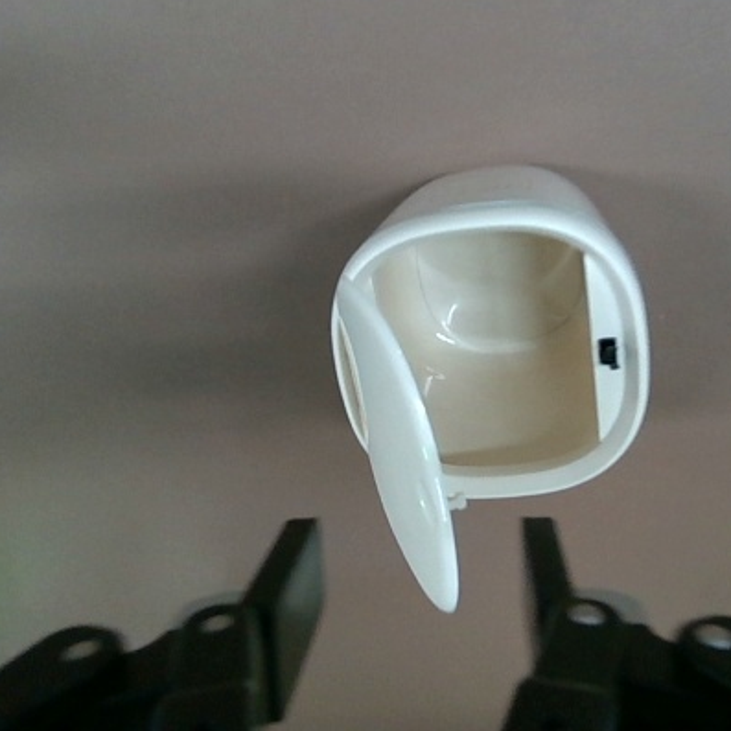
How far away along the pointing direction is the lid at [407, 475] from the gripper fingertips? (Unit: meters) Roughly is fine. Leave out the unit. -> 0.12
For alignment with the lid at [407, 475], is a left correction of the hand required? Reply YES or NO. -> YES
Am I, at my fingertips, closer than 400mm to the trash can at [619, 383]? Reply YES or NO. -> YES
